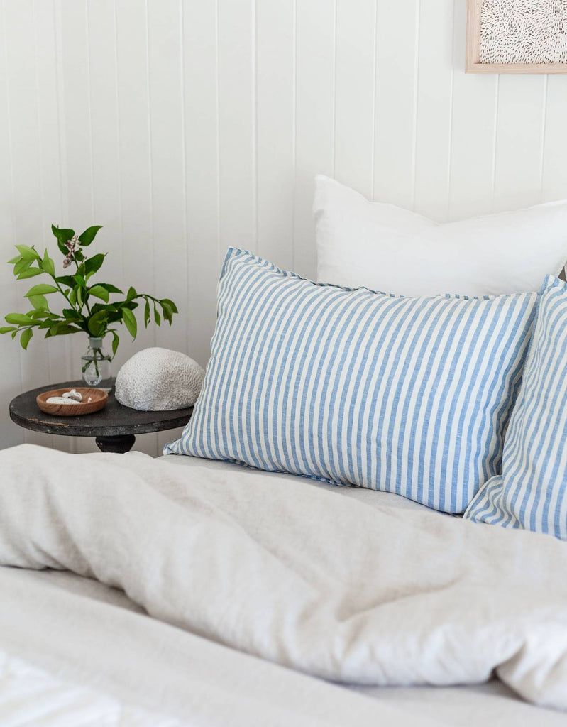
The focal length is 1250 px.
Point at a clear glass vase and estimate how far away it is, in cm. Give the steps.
Pixel: (96, 365)
Edge pixels: (91, 336), (100, 388)
Span in pixels = sqrt((100 - 91)^2 + (388 - 336)^2) = 53 px
Real span ≈ 13.6 cm
Depth = focal length * real span / span in pixels = 1250 * 13.6 / 53 = 320.8 cm
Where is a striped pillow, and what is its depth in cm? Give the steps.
Pixel: (360, 383)
Edge pixels: (208, 368), (511, 400)
Span in pixels = sqrt((511 - 208)^2 + (400 - 368)^2) = 305 px
Real span ≈ 59.3 cm
Depth = focal length * real span / span in pixels = 1250 * 59.3 / 305 = 243.0 cm
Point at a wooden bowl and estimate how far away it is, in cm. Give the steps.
Pixel: (72, 407)
Edge pixels: (37, 404), (108, 400)
Span in pixels = sqrt((108 - 37)^2 + (404 - 400)^2) = 71 px
Real span ≈ 16.9 cm
Depth = focal length * real span / span in pixels = 1250 * 16.9 / 71 = 297.5 cm
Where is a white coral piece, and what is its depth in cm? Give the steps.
Pixel: (158, 380)
Edge pixels: (115, 385), (204, 376)
Span in pixels = sqrt((204 - 115)^2 + (385 - 376)^2) = 89 px
Real span ≈ 21.4 cm
Depth = focal length * real span / span in pixels = 1250 * 21.4 / 89 = 300.6 cm
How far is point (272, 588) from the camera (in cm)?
190.9
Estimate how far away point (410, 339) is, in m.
2.419
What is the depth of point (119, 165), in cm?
342.4
